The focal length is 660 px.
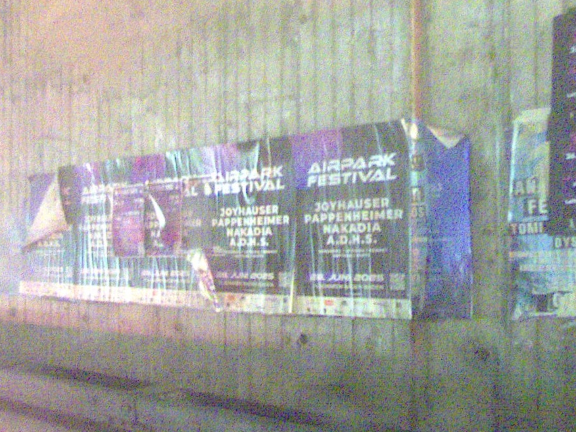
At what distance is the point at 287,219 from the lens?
3170mm

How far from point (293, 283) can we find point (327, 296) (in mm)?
195

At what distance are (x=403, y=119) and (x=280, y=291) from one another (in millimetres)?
962

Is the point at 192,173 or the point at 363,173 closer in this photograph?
the point at 363,173

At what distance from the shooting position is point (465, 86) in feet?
8.96

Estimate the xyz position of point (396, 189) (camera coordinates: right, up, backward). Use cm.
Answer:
(45, 11, -282)

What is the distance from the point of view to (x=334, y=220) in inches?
117

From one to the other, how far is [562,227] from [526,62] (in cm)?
62

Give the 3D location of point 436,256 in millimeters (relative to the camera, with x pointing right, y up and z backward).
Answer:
(609, -165, -2771)

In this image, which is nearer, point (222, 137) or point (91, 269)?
point (222, 137)

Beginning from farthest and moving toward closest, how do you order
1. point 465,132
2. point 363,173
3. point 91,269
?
1. point 91,269
2. point 363,173
3. point 465,132

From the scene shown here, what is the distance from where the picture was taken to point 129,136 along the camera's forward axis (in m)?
3.80

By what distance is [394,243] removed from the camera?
2.84 metres

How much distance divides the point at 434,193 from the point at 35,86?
2.89m

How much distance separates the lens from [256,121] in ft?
10.8

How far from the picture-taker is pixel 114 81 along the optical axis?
3934mm

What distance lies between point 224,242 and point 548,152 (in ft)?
5.15

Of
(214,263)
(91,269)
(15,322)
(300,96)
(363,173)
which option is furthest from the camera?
(15,322)

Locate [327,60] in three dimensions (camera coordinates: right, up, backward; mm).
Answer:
(179, 692, -3073)

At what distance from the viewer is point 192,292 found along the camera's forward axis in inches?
137

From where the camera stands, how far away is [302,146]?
311 cm

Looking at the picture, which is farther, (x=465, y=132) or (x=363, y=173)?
(x=363, y=173)

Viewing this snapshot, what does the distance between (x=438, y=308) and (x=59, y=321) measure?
2.54m
